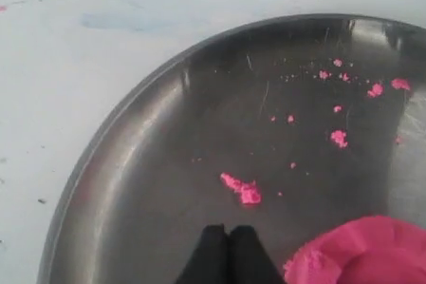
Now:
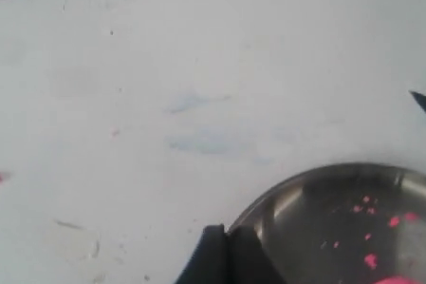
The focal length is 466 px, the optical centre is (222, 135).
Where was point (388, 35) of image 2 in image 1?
out of view
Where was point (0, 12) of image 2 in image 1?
out of view
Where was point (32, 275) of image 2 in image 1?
out of view
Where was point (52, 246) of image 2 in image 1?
out of view
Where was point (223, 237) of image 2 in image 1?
on the gripper
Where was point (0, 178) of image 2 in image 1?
out of view
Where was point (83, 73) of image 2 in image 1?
out of view
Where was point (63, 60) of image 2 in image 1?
out of view
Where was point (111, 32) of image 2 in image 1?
out of view
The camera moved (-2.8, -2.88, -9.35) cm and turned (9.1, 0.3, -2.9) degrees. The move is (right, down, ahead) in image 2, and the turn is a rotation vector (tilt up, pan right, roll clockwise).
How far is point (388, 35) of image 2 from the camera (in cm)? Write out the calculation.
Match in image 1: out of view, so can't triangulate
Depth ~ 45.6 cm
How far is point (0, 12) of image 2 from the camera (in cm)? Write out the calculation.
Match in image 1: out of view, so can't triangulate
Depth ~ 38.0 cm
